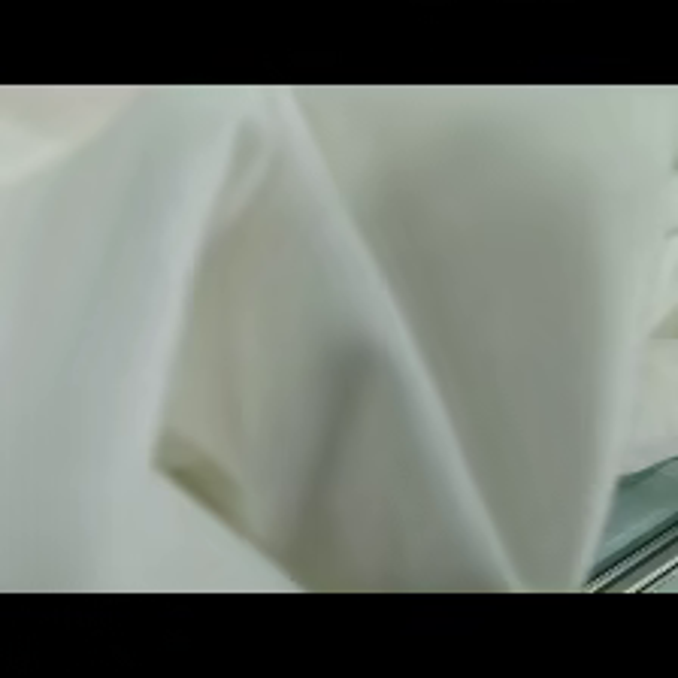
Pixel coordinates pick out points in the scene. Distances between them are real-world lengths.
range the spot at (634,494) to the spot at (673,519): 5 cm
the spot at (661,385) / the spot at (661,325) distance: 4 cm
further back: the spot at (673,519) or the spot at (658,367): the spot at (673,519)
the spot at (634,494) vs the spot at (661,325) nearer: the spot at (661,325)
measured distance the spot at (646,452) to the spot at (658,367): 5 cm
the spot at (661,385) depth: 34 cm
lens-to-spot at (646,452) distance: 36 cm
